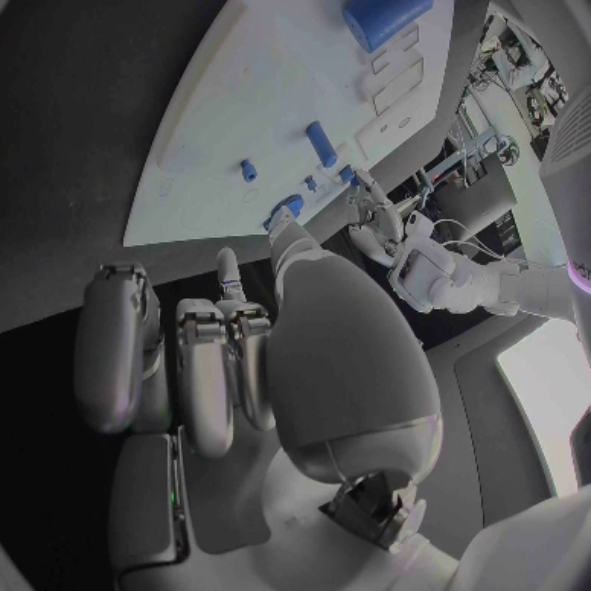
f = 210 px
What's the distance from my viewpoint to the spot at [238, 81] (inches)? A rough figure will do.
About 4in from the camera.

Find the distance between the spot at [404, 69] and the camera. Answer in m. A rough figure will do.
It's about 0.14m away.

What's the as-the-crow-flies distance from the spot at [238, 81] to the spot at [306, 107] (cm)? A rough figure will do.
Approximately 7cm.

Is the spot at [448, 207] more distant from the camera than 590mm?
Yes

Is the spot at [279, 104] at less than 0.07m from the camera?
No

